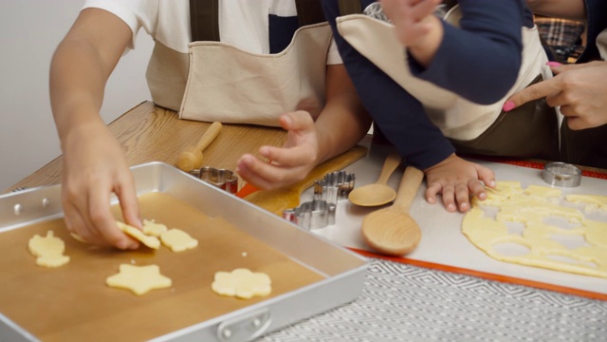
Wider than 0.14 m? I mean the wooden spoon at <395, 220>. Write 1 for yes and 0 for no. -> 0
Depth reading at the round cookie cutter at <561, 175>? (in m) -> 1.55
How much does the scalloped dough shape at <242, 283> measure along its longest side? (in m) -> 0.06
Roughly how far is the metal cookie cutter at <312, 215> from the wooden spoon at <395, 220> in the actual scene? (in m) -> 0.10
Say the depth of the cut-out cookie dough at <138, 278>. (in m) -> 1.20
Work out how far the scalloped dough shape at <242, 283> is from the camera's viewpoint. (in m) -> 1.20
Longest side of the cut-out cookie dough at <138, 278> — how long? (in m) -> 0.07
